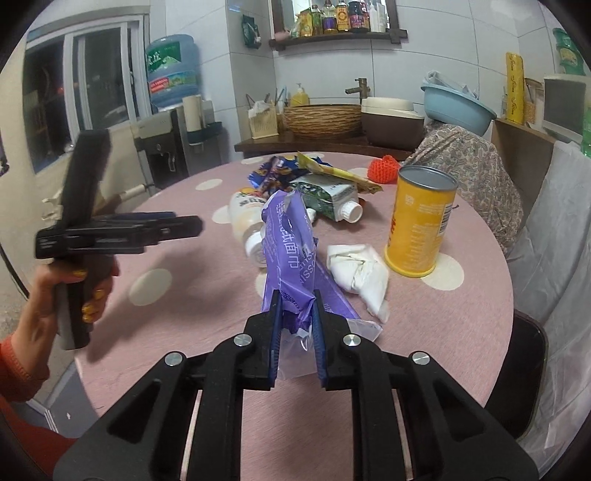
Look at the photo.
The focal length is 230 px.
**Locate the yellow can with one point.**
(421, 222)

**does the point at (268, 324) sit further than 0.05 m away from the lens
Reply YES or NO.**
YES.

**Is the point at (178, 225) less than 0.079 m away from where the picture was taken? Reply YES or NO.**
NO.

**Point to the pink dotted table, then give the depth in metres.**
(425, 326), 0.18 m

